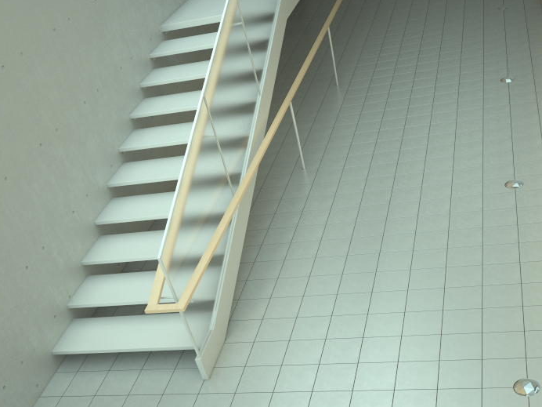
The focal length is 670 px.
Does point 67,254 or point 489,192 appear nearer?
point 67,254

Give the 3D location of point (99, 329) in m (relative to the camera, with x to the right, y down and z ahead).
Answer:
(-1.59, 1.14, 6.19)

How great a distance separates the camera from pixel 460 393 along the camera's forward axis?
4.63 meters

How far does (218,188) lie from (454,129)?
146 inches

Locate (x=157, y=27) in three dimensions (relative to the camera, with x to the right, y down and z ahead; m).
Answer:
(-1.35, -1.99, 9.13)

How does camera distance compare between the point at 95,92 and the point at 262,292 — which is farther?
the point at 95,92

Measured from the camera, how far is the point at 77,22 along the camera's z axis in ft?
24.4

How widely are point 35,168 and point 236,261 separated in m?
1.90

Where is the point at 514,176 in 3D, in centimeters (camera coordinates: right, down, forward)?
(257, -29, 729)

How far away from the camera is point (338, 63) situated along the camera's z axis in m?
11.8

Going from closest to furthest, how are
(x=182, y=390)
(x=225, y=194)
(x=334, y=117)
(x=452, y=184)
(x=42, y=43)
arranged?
(x=182, y=390)
(x=225, y=194)
(x=42, y=43)
(x=452, y=184)
(x=334, y=117)

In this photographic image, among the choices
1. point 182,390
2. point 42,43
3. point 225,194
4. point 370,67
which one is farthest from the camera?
point 370,67

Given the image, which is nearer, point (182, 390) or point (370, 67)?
point (182, 390)

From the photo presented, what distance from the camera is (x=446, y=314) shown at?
18.0 ft

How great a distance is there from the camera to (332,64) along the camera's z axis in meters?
11.8

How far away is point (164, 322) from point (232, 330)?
609 mm

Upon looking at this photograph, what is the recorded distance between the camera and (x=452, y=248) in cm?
635

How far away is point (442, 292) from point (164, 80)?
424cm

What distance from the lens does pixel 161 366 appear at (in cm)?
575

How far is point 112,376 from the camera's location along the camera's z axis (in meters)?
5.79

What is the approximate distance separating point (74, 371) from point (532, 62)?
7.49 m

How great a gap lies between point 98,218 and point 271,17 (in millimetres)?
3005

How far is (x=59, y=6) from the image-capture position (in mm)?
7188
